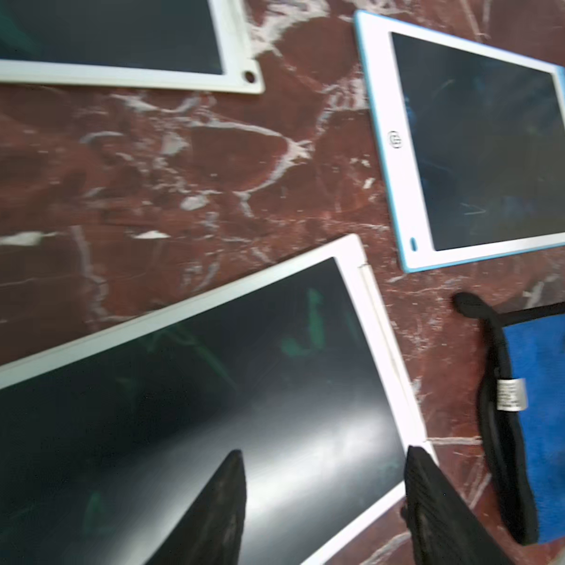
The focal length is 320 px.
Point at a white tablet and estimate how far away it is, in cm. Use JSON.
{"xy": [475, 120], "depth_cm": 28.3}
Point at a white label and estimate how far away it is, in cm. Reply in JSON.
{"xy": [510, 387], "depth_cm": 23.1}
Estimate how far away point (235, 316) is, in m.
0.17
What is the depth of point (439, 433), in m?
0.23
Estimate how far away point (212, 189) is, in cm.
18.0
